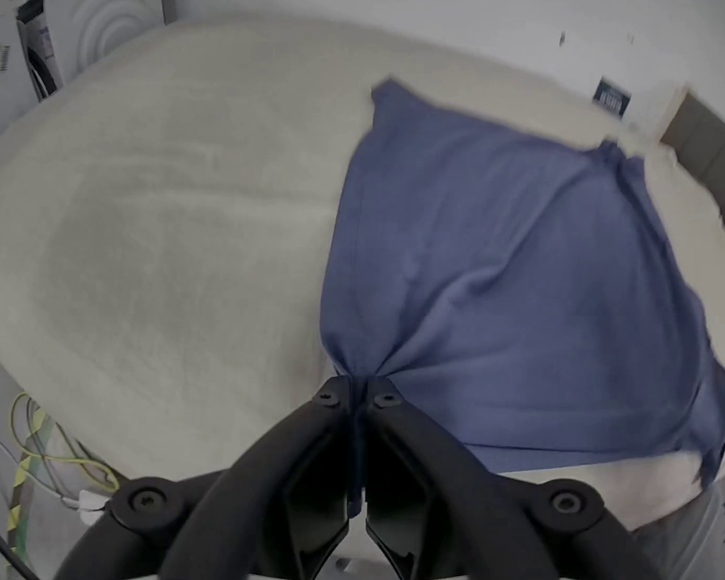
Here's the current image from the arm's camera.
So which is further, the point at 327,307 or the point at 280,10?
point at 280,10
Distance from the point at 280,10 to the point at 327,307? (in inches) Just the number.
48.3
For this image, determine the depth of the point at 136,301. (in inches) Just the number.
7.7
